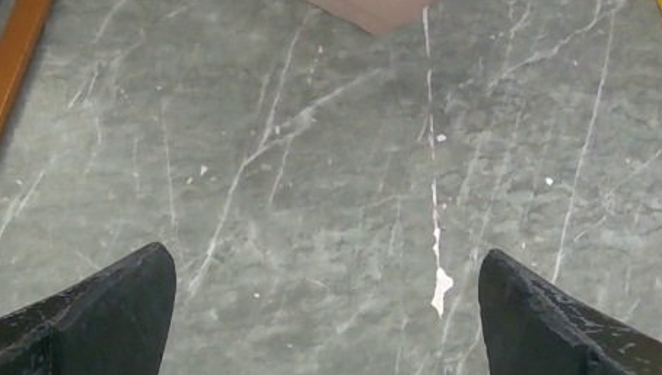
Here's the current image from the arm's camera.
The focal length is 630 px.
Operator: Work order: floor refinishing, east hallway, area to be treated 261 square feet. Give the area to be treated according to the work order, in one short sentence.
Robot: The area to be treated is 261 square feet.
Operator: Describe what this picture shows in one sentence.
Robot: A grey, marble-patterned surface with white streaks and small pale chips is seen between two dark fingers, with a pinkish-beige object partly visible at the top edge.
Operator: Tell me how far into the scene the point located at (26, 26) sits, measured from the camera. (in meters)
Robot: 0.445
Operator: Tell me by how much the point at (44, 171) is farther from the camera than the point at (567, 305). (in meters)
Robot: 0.344
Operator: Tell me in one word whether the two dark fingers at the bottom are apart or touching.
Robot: Apart
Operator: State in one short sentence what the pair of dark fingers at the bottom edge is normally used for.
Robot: They are used for grasping and holding objects.
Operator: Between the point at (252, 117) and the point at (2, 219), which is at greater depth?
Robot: point at (252, 117)
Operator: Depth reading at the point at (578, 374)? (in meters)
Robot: 0.082
